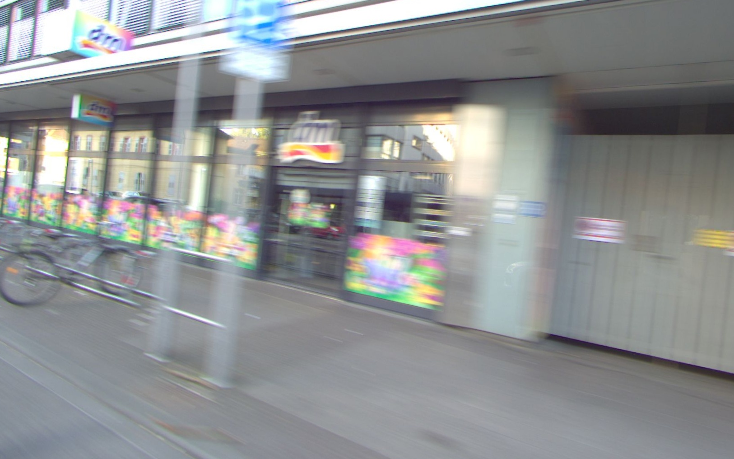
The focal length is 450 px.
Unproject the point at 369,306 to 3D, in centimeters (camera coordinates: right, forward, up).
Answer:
(6, 708, -117)

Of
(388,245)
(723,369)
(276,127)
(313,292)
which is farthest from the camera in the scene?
(276,127)

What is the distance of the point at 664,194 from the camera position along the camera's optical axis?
18.3ft

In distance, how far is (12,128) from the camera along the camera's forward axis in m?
15.3

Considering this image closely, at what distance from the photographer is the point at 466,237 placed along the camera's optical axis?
617 centimetres

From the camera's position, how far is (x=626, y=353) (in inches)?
240

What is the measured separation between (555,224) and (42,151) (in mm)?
18167

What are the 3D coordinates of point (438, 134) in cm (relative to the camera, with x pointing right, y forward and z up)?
(124, 761, 157)

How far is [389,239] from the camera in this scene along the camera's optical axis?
23.3 ft

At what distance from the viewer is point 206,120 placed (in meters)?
9.65

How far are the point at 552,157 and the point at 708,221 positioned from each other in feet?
6.65

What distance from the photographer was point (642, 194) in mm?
5721

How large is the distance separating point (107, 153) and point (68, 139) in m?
2.15

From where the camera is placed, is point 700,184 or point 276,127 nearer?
point 700,184

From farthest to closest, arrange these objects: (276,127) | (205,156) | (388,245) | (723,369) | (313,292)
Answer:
(205,156)
(276,127)
(313,292)
(388,245)
(723,369)

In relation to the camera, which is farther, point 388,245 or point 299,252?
point 299,252

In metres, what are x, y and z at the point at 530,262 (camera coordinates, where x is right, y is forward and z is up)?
(2.16, 5.75, -0.42)

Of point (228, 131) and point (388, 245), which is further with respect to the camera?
point (228, 131)

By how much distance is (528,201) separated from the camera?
5.77 meters

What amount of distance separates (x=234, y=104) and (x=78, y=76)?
3158 millimetres

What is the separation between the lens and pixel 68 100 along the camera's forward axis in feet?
37.5

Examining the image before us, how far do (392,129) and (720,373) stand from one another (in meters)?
5.80

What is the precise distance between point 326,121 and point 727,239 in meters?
6.00
